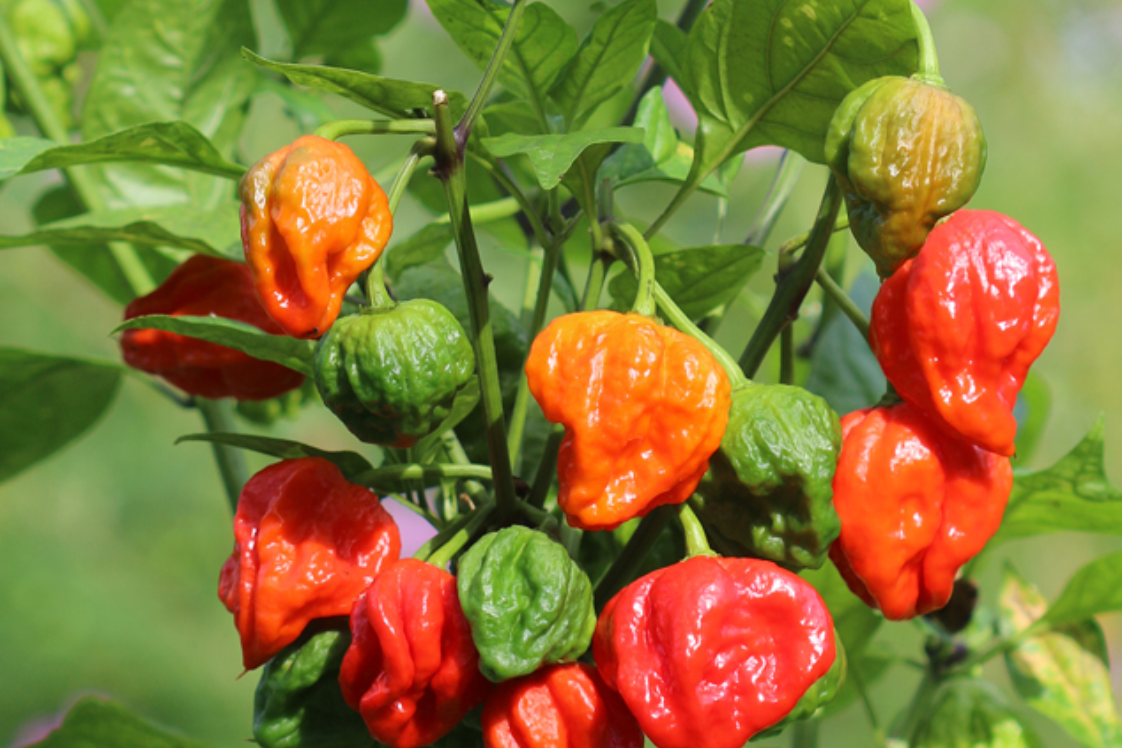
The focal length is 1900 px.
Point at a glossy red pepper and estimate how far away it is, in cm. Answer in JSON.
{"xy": [968, 324], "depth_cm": 37.3}
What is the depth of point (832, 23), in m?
0.373
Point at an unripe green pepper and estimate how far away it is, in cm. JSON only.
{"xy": [903, 161], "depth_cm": 34.9}
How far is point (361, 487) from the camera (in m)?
0.398
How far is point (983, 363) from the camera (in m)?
0.376
